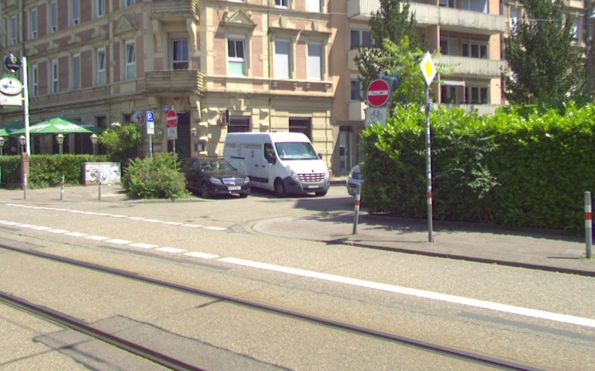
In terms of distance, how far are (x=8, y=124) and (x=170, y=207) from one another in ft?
81.1

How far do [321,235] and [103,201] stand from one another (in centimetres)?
1088

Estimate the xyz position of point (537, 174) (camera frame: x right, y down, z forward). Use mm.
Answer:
(4190, -208, 9842)

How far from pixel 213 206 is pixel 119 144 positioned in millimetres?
10238

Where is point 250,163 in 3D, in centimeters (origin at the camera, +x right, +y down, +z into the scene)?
(-193, -85, 2188)

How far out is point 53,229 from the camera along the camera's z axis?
36.3ft

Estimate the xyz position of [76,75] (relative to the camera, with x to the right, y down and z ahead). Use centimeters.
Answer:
(-1295, -624, 3051)

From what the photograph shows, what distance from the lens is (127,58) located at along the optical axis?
2741 cm

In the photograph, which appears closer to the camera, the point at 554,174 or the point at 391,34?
the point at 554,174

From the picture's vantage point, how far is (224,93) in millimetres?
25920

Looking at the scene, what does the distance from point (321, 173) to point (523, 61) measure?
55.9ft

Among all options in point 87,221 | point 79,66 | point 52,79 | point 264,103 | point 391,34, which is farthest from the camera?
point 52,79

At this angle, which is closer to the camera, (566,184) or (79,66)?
(566,184)

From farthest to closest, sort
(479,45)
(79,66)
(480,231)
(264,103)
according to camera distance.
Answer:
(479,45)
(79,66)
(264,103)
(480,231)

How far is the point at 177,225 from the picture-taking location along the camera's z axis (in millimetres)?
12099

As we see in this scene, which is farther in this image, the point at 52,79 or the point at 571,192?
the point at 52,79

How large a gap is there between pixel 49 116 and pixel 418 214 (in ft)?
92.0

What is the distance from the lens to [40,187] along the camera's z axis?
22594mm

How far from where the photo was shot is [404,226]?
1127 centimetres

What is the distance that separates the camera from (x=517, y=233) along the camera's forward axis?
10.1 meters

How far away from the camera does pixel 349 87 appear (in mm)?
30171

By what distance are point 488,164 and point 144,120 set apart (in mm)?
15034

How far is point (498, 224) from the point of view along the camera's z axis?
10.4 metres
